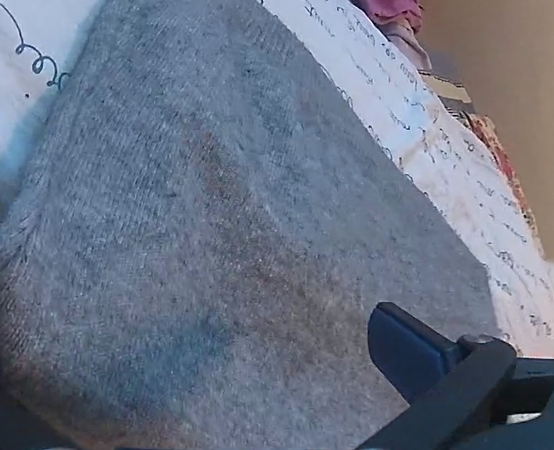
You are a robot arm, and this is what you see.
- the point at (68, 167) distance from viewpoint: 15 cm
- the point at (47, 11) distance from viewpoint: 17 cm
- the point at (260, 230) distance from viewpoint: 19 cm
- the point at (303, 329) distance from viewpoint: 20 cm
